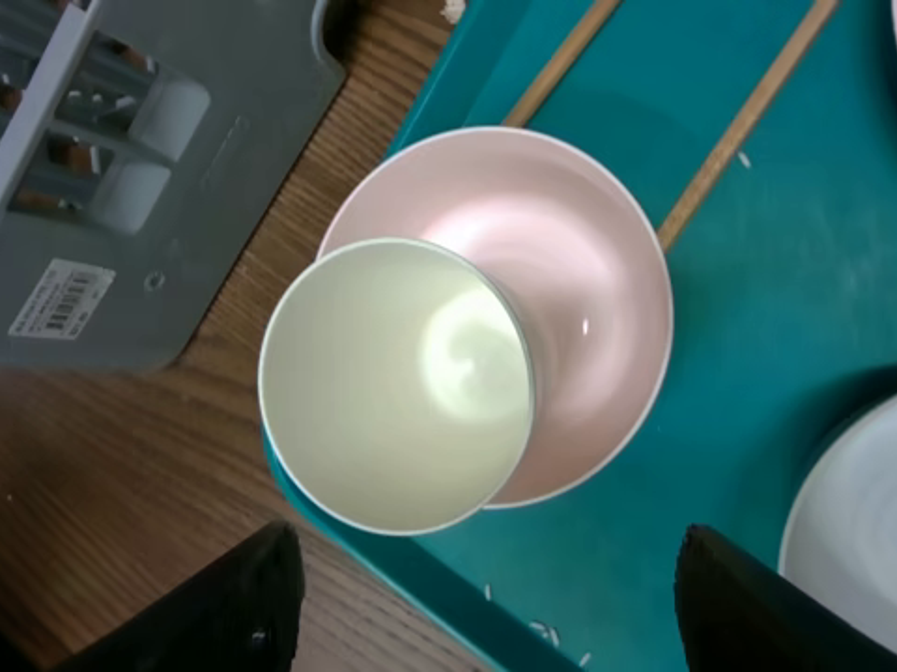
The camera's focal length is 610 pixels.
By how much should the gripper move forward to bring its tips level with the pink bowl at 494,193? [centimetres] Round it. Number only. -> 12
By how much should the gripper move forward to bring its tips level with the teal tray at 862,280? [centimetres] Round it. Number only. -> 12
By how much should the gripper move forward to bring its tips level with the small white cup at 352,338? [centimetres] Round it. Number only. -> 10
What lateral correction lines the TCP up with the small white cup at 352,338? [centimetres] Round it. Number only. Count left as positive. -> 4
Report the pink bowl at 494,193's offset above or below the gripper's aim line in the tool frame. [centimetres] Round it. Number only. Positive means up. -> 3
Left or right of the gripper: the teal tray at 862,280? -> right
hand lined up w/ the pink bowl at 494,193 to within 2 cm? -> no
